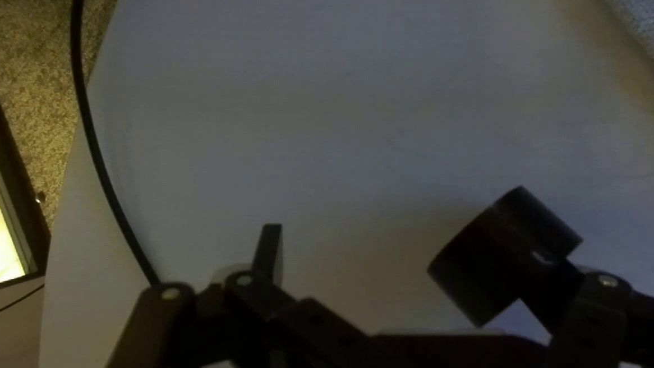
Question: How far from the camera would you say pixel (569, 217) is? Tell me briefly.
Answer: Estimated at 16.3 cm.

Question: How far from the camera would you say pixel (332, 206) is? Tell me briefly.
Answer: Estimated at 20.7 cm.

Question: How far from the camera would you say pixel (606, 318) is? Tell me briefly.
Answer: Estimated at 9.3 cm.

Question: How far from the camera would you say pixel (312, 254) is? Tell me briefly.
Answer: Estimated at 21.5 cm.

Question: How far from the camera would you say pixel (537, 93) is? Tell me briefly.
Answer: Estimated at 16.2 cm.

